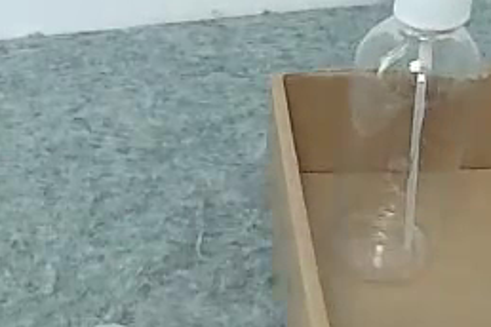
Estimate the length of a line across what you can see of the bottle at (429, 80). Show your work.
Physical size ≈ 4.6 cm
Endpoints: (355, 64), (470, 90)
Size in pixels = √((470 - 355)² + (90 - 64)²) = 118 px
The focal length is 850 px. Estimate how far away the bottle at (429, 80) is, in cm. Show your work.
Depth = focal length × physical size / size in pixels = 850 × 4.6 / 118 = 33.1 cm
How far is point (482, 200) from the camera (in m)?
0.44
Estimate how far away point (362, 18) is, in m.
0.56
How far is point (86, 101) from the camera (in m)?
0.50
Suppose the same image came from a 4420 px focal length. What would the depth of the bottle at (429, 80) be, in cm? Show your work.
Depth = focal length × physical size / size in pixels = 4420 × 4.6 / 118 = 172.3 cm
